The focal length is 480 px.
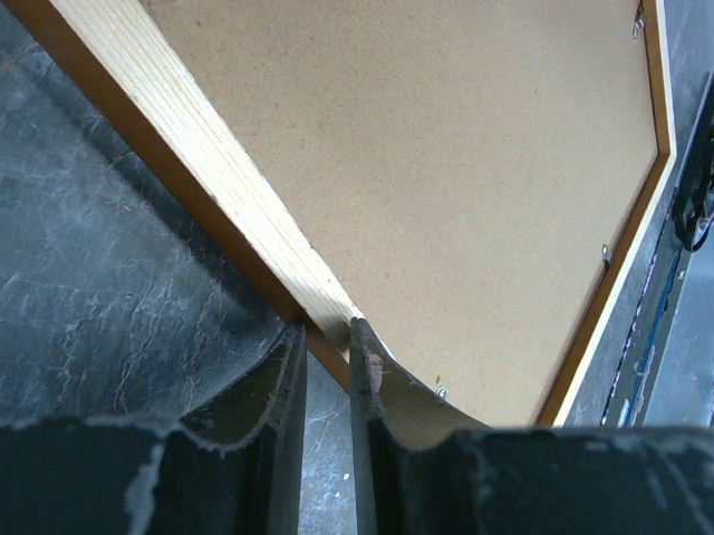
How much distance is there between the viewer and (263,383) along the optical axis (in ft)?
0.300

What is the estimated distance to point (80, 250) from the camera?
0.358ft

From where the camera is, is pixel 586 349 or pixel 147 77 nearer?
pixel 147 77

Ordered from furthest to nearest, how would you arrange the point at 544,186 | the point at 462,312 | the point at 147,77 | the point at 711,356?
the point at 711,356
the point at 544,186
the point at 462,312
the point at 147,77

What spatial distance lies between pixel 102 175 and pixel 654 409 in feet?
1.965

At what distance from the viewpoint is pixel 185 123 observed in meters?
0.103

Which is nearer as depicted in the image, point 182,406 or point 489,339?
point 182,406

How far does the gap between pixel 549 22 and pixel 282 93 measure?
0.171 meters

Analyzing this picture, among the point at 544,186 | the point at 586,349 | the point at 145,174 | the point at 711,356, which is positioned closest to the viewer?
the point at 145,174

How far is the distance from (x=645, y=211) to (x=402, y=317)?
267 mm

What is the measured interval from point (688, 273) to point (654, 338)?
0.422 ft

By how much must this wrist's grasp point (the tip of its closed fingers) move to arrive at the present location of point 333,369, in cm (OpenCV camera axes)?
(0.1, 1.6, 1.9)

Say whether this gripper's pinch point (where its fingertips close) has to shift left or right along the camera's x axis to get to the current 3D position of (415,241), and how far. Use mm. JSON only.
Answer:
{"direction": "right", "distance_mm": 32}

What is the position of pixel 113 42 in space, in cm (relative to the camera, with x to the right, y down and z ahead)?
(-4.7, -4.4, 9.1)

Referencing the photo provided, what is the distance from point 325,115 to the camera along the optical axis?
0.147 meters

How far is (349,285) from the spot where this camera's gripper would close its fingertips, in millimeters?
21

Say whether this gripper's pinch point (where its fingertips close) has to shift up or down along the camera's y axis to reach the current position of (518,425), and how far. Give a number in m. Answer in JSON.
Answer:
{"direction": "down", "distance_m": 0.069}

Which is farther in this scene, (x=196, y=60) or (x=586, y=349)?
(x=586, y=349)

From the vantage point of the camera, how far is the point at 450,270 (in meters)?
0.207

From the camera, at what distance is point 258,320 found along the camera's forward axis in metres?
0.149

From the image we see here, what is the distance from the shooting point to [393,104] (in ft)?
0.551

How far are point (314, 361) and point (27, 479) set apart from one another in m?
0.139

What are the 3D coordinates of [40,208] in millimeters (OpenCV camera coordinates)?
(-70, -13, 102)

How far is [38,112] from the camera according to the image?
0.100 meters

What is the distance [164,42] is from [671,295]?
0.559 m

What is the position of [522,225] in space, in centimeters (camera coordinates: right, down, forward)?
(8.3, -2.1, 24.7)

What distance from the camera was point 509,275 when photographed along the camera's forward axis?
0.799 ft
